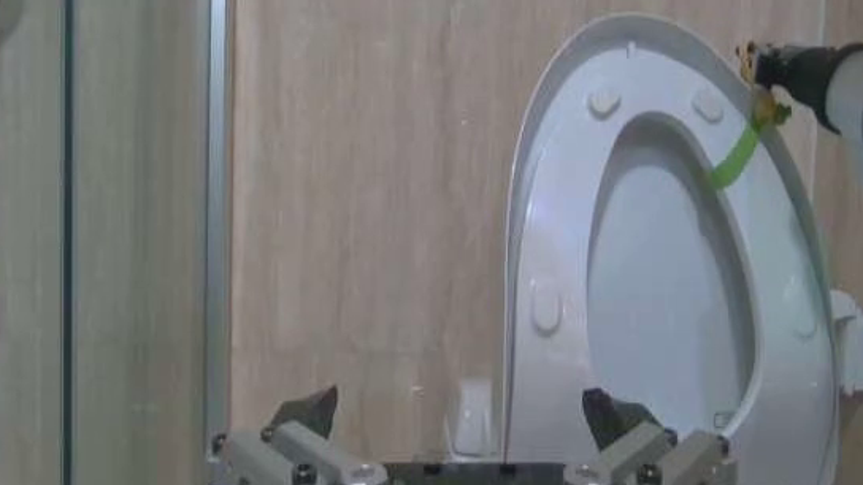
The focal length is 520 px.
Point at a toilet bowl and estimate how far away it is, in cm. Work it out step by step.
Location: (663, 290)
Endpoints: (506, 311), (831, 316)
Size in the image = √((831 - 506)² + (316 - 311)²) = 325 px
Physical size ≈ 38.4 cm
Distance = focal length × physical size / size in the image = 520 × 38.4 / 325 = 61.4 cm
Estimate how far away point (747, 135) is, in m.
0.630
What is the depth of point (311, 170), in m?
0.852
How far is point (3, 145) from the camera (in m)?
0.396
